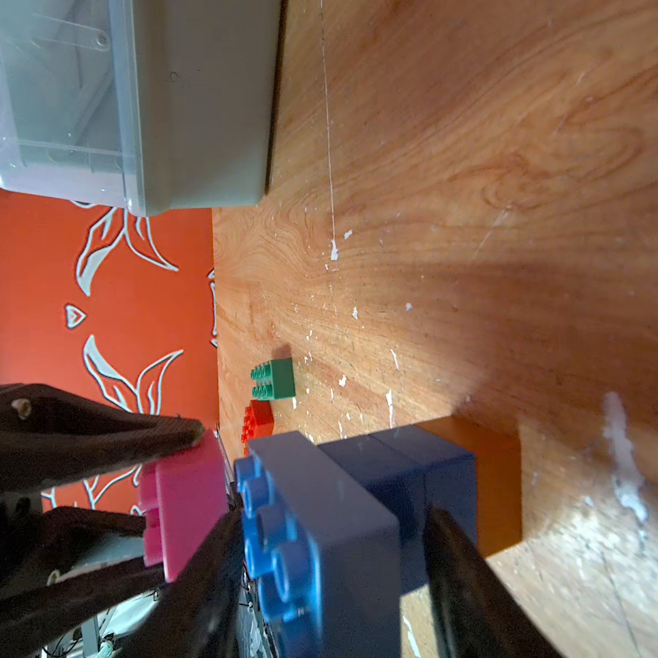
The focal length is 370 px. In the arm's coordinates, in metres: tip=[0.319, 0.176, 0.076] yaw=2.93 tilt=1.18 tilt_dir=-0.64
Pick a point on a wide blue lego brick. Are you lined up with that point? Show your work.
Wide blue lego brick: at (320, 531)
Going straight down, the gripper lands at: (476, 490)
Gap right in the image ≈ 0.017 m, ignoring height (the point only appears left of the landing spot because of the viewpoint)
Gap up in the image ≈ 0.013 m, ignoring height (the point only appears below the landing spot because of the viewpoint)
Image right, in the arm's axes = (cos(yaw), sin(yaw)) = (cos(2.93), sin(2.93)) = (-0.978, 0.210)
Image up, in the arm's axes = (-sin(yaw), cos(yaw)) = (-0.210, -0.978)
Move = gap right × image right + gap up × image up = 0.017 × (-0.978, 0.210) + 0.013 × (-0.210, -0.978) = (-0.019, -0.009) m
New position = tip + move = (0.319, 0.176) + (-0.019, -0.009) = (0.300, 0.167) m
Length of the move = √((-0.019)² + (-0.009)²) = 0.021 m
Lined up (within 0.02 m)? 0.021 ≥ 0.02, so no
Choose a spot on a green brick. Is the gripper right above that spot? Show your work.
Green brick: at (273, 375)
Going straight down, the gripper lands at: (476, 490)
Gap right in the image ≈ -0.221 m
Gap up in the image ≈ -0.009 m, ignoring height (the point only appears above the landing spot because of the viewpoint)
Image right, in the arm's axes = (cos(yaw), sin(yaw)) = (cos(2.93), sin(2.93)) = (-0.978, 0.210)
Image up, in the arm's axes = (-sin(yaw), cos(yaw)) = (-0.210, -0.978)
Move = gap right × image right + gap up × image up = -0.221 × (-0.978, 0.210) + (-0.009) × (-0.210, -0.978) = (0.218, -0.038) m
New position = tip + move = (0.319, 0.176) + (0.218, -0.038) = (0.537, 0.138) m
Length of the move = √(0.218² + (-0.038)²) = 0.221 m
Lined up (within 0.02 m)? 0.221 ≥ 0.02, so no
